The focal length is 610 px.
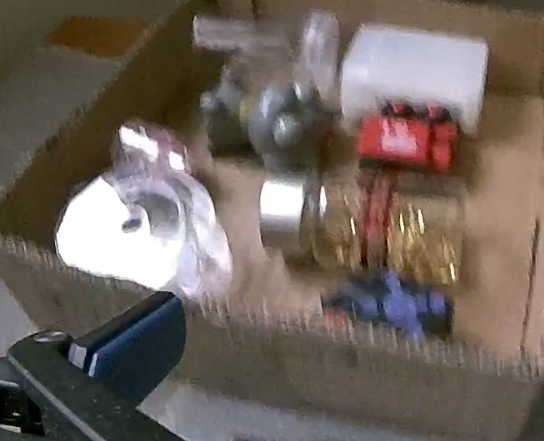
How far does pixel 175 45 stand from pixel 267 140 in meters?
0.109

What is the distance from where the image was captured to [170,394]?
29.0cm

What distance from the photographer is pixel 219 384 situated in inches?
11.00

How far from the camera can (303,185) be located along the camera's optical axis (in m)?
0.287

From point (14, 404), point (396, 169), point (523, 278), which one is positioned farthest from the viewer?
point (396, 169)

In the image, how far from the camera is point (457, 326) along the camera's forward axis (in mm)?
270

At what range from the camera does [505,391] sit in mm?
203

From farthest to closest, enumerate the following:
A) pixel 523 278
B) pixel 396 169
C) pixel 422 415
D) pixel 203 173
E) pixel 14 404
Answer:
pixel 203 173
pixel 396 169
pixel 523 278
pixel 422 415
pixel 14 404

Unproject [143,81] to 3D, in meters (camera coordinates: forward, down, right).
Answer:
(0.369, -0.083, -0.081)

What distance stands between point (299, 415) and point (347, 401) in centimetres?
3.4

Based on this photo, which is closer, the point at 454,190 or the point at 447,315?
the point at 447,315

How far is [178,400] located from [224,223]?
99mm

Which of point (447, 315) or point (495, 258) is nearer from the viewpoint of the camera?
point (447, 315)

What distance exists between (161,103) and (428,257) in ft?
0.689

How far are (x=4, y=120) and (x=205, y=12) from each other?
0.178 m

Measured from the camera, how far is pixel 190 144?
1.251ft

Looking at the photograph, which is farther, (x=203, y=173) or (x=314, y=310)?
(x=203, y=173)

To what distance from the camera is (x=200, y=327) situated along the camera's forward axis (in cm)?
23.8

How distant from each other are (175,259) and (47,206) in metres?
0.085

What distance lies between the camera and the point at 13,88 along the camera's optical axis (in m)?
0.472

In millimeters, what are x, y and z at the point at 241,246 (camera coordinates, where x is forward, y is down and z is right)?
(324, 13, -16)

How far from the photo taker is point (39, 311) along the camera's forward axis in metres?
0.294

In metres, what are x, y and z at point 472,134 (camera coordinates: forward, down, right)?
(0.359, -0.051, 0.121)
